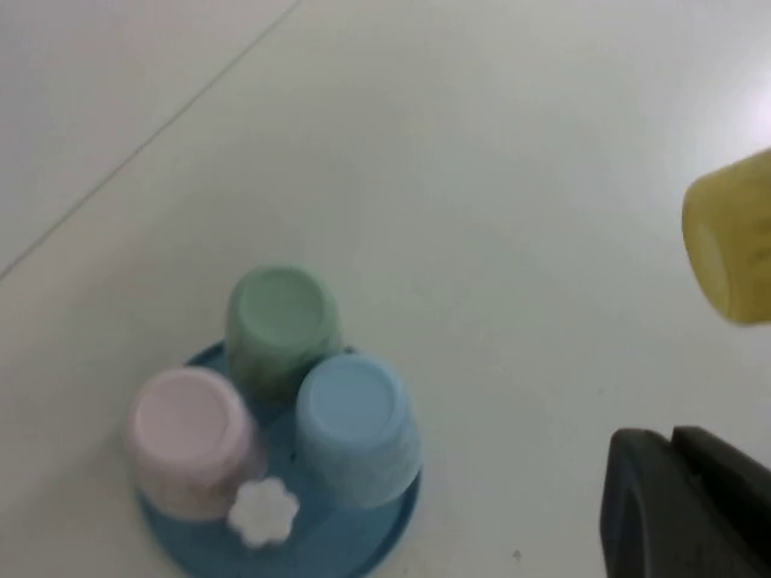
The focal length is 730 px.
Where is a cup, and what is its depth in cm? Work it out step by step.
Pixel: (357, 428)
Edge pixels: (298, 446), (413, 416)
Apparent span = sqrt((413 - 298)^2 + (446 - 416)^2) = 119 px
Physical span: about 6.5 cm
Depth = focal length * physical span / apparent span = 730 * 6.5 / 119 = 39.9 cm
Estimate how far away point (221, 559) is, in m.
0.477
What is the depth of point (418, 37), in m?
0.694
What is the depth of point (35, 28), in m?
0.442
